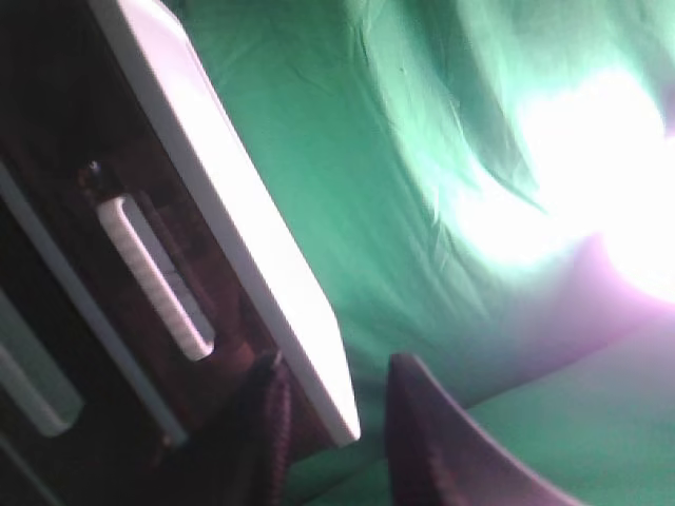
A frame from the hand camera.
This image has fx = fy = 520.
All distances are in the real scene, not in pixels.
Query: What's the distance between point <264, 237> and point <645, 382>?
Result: 42.6 cm
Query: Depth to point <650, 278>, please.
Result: 59.7 cm
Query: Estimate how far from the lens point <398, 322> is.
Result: 58.7 cm
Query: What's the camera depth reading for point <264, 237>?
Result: 38.0 cm
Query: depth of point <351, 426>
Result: 36.7 cm
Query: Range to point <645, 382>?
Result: 53.3 cm
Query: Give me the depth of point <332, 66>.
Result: 49.5 cm
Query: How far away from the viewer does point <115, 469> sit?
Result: 33.4 cm
